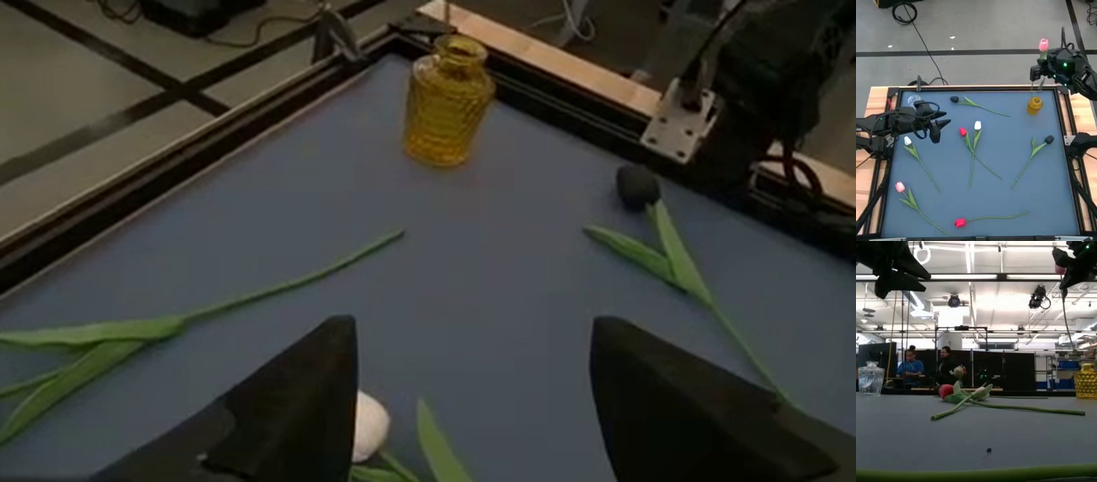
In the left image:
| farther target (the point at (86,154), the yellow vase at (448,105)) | the point at (86,154) |
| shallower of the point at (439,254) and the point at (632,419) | the point at (632,419) |
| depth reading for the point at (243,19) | 257.9 cm |
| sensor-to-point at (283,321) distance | 42.1 cm |
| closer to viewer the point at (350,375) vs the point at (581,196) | the point at (350,375) |
